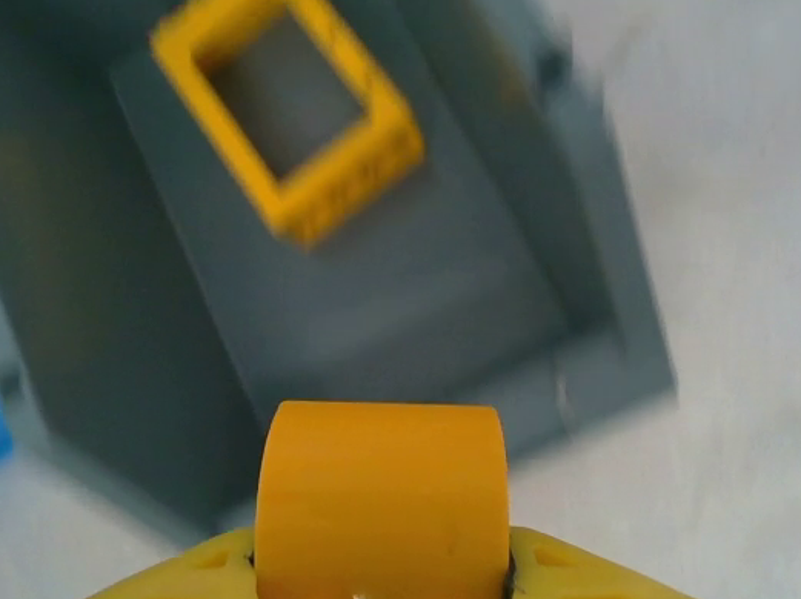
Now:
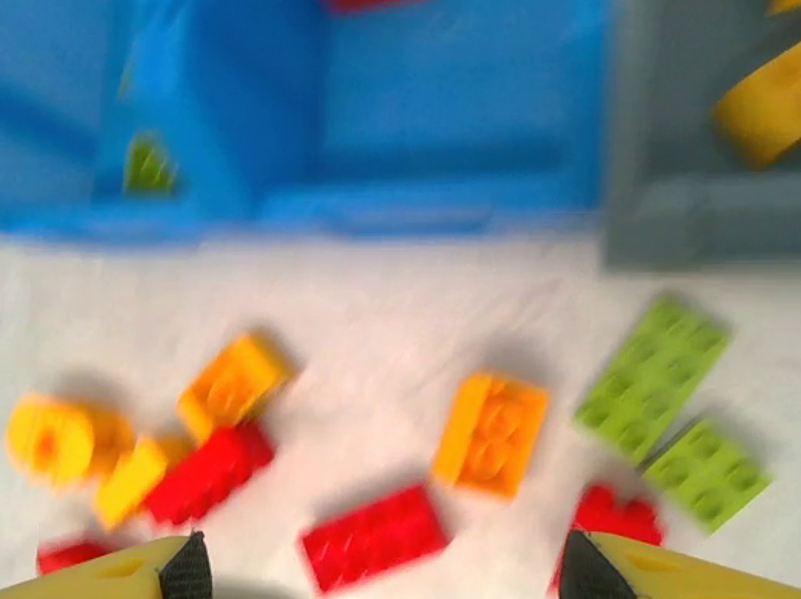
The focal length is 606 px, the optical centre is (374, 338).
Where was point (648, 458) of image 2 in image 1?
out of view
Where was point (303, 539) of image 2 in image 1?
out of view
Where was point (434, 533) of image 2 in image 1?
out of view
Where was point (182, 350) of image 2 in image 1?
out of view
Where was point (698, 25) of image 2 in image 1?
[210, 305]
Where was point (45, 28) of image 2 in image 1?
out of view
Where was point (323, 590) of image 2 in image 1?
out of view
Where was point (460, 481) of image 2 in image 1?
out of view
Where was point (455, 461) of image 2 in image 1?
out of view
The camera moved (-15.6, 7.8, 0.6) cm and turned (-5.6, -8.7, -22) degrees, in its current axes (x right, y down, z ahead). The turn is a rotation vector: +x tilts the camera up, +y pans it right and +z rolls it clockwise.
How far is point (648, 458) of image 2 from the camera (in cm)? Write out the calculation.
In image 1: out of view, so can't triangulate
Depth ≈ 24.8 cm
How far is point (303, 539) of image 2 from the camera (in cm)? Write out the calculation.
In image 1: out of view, so can't triangulate
Depth ≈ 27.9 cm
